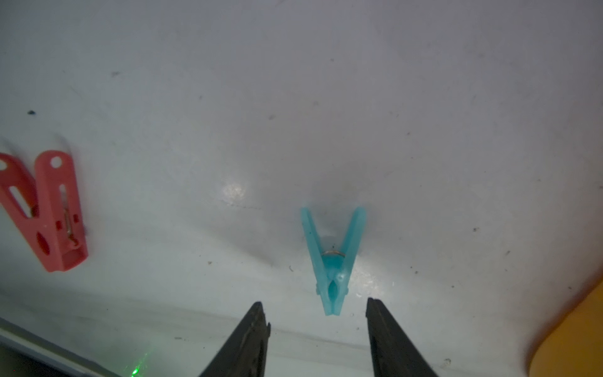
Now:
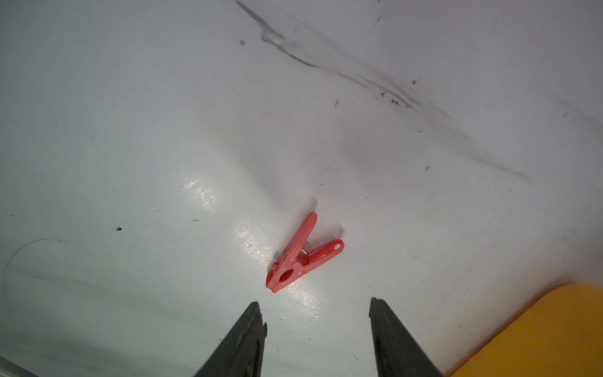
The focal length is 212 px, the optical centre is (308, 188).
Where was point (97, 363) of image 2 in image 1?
[91, 310]
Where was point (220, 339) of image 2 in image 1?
[218, 263]
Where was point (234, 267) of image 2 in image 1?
[201, 141]
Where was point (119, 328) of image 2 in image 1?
[96, 261]
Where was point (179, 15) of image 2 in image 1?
out of view
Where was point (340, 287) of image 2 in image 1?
[373, 146]
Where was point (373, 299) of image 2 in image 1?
on the gripper
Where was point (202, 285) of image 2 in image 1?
[169, 179]
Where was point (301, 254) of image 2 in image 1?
moved
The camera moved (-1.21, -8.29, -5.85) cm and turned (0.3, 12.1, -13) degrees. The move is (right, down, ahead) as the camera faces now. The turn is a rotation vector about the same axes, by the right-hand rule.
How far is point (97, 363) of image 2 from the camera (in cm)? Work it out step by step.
In image 1: (91, 310)
Lens distortion: small, but non-square pixels can throw off triangulation
Depth by eye ≈ 15.3 cm
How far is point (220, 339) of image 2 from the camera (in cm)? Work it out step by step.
In image 1: (218, 263)
Lens distortion: small, but non-square pixels can throw off triangulation
Depth by eye ≈ 16.0 cm
